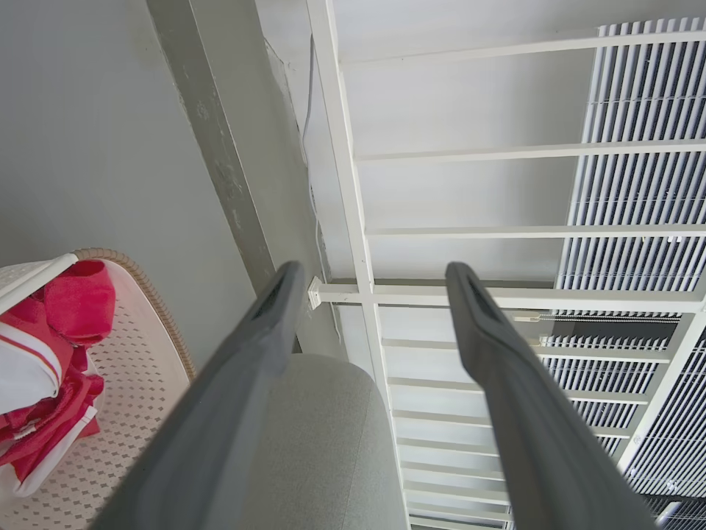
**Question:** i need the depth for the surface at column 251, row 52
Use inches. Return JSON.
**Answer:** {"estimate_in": 29}

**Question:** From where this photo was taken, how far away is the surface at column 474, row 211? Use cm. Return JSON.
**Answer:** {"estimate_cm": 107}

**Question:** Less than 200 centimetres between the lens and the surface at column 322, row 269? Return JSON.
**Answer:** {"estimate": true}

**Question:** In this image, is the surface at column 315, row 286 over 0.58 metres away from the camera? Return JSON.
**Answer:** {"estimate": true}

